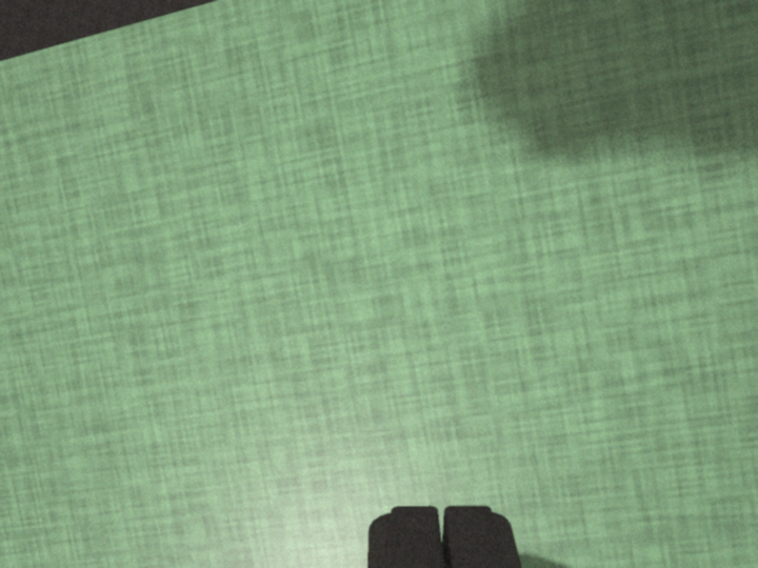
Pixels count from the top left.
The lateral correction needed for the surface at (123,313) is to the left.
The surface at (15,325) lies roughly 23.4cm from the fingertips.
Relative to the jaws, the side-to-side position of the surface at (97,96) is 13.1cm to the left.
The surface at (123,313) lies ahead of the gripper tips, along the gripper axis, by 14.2cm.
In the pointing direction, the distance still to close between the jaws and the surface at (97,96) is 18.0cm.
